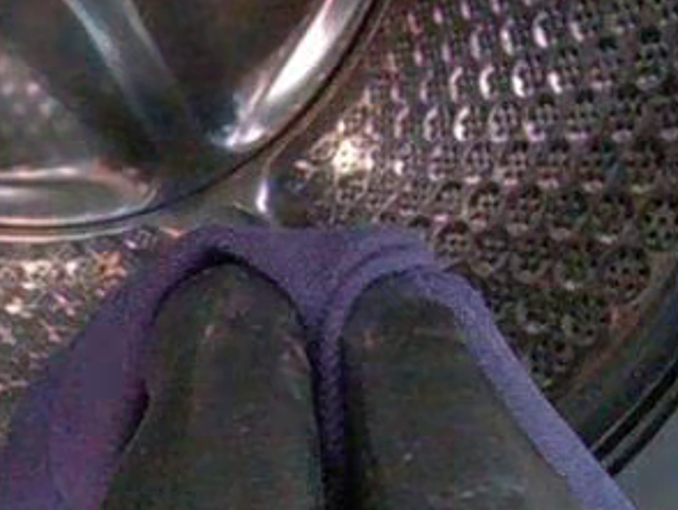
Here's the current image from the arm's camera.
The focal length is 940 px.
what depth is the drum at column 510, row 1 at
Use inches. 18.6
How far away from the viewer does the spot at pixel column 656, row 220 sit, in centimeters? 35.8
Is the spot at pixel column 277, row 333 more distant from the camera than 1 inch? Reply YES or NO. YES
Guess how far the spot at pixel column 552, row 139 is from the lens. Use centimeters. 44.0
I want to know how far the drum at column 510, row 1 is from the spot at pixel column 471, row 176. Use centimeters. 8.9
